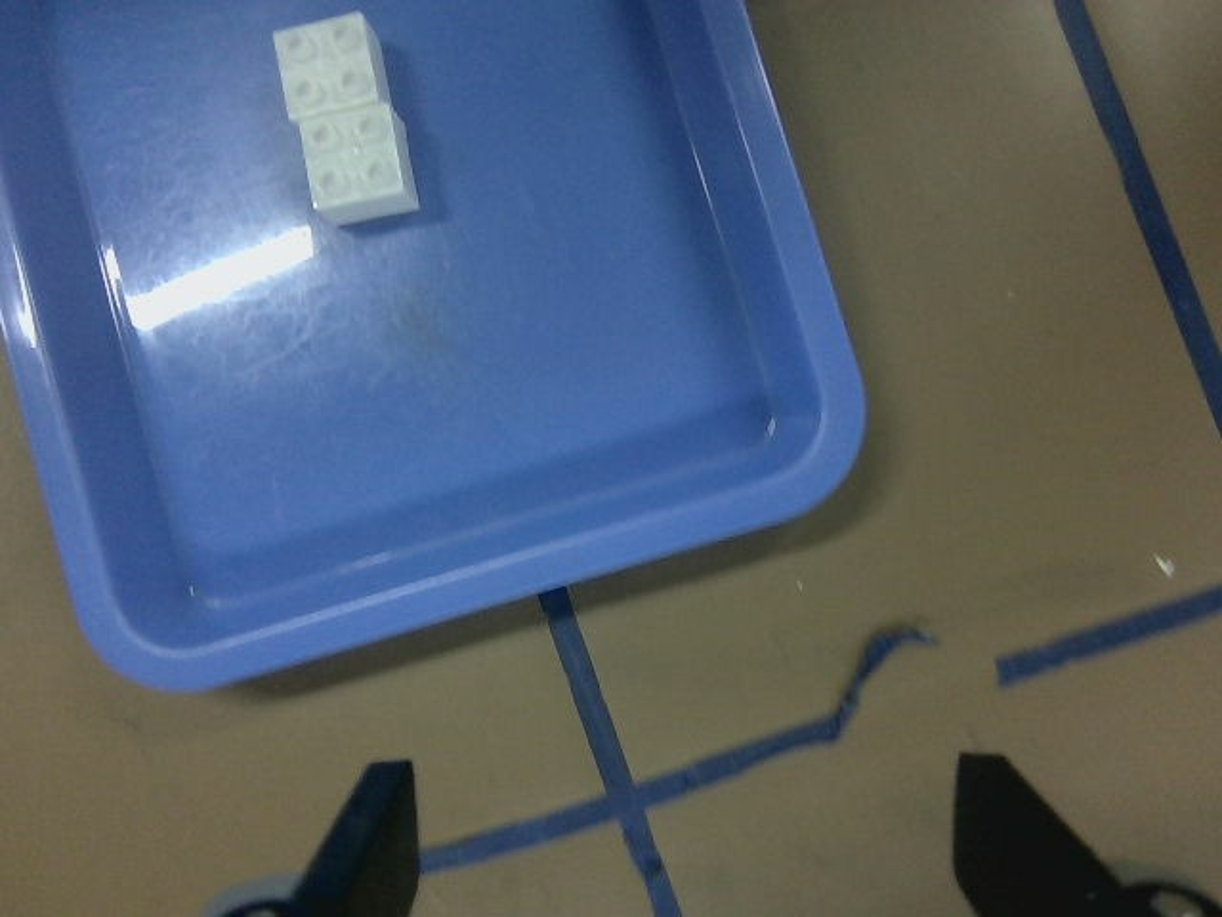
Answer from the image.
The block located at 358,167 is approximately three centimetres in width.
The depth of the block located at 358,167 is thirty centimetres.
